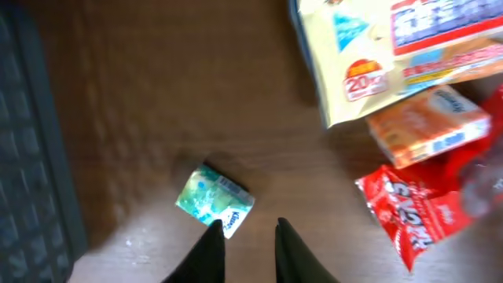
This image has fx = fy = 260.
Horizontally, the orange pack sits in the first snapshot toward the right.
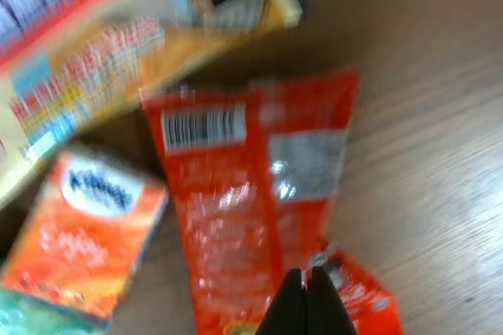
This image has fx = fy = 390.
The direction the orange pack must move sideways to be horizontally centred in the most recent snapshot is right.
